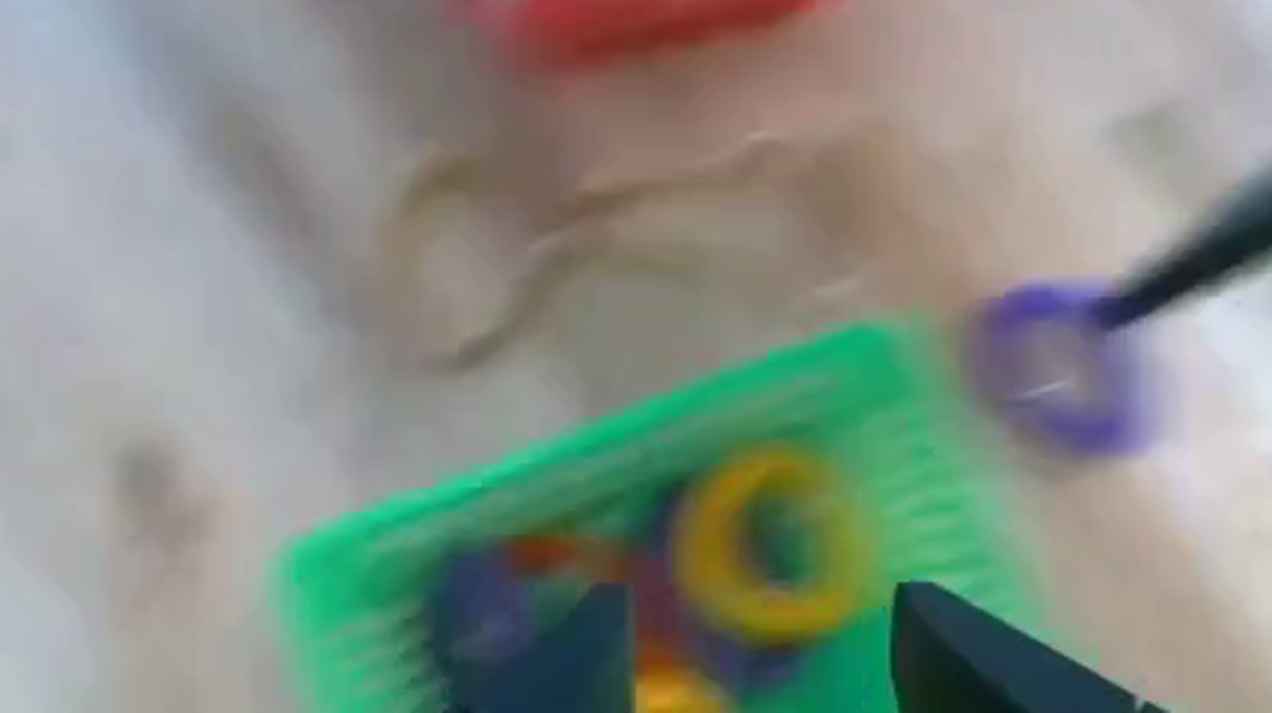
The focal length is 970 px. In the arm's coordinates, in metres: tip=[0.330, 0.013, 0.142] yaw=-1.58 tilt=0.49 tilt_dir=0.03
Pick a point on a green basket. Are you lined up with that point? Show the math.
Green basket: pixel (661, 631)
Where the gripper would land: (742, 593)
Gap right in the image ≈ -0.022 m
Gap up in the image ≈ -0.010 m
Image right, in the arm's axes = (cos(yaw), sin(yaw)) = (cos(-1.58), sin(-1.58)) = (-0.009, -1.000)
Image up, in the arm's axes = (-sin(yaw), cos(yaw)) = (1.000, -0.009)
Move = gap right · image right + gap up · image up = -0.022 · (-0.009, -1.000) + (-0.010) · (1.000, -0.009) = (-0.010, 0.022) m
Goal = tip + move = (0.330, 0.013) + (-0.010, 0.022) = (0.320, 0.035) m
Length of the move = √((-0.010)² + 0.022²) = 0.024 m
Lined up (within 0.02 m)? 0.024 ≥ 0.02, so no
